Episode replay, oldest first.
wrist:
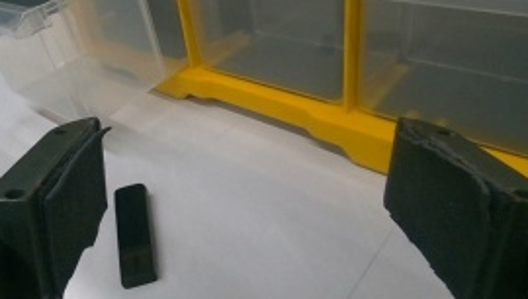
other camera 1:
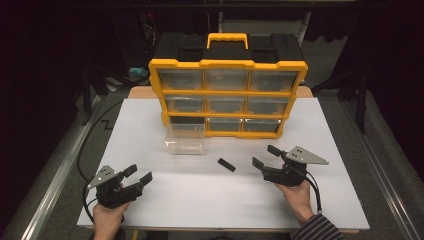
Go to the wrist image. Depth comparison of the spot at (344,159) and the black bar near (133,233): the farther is the spot at (344,159).
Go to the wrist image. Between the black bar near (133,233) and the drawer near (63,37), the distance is 0.113 meters.
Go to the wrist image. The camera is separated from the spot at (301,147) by 0.258 meters.
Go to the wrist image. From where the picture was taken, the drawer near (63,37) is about 0.219 meters away.
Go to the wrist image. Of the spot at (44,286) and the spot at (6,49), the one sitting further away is the spot at (6,49).
